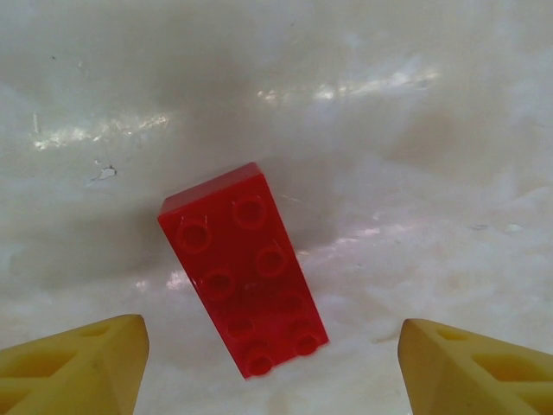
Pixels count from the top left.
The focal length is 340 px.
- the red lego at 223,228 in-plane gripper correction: left: 0.014 m; up: 0.026 m
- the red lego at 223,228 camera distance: 0.094 m
